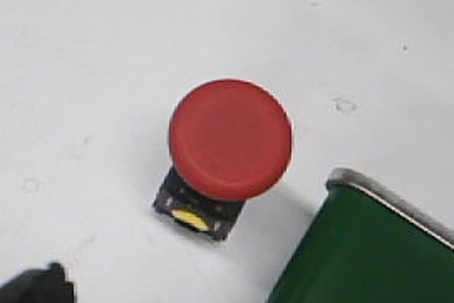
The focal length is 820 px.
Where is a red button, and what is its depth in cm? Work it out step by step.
Position in the image: (230, 129)
Edge pixels: (170, 140), (290, 140)
Apparent size = 290 - 170 = 120 px
Actual size: about 3.6 cm
Depth = focal length * actual size / apparent size = 820 * 3.6 / 120 = 24.6 cm
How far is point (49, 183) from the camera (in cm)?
30.3
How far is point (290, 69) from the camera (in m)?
0.341
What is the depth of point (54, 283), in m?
0.108
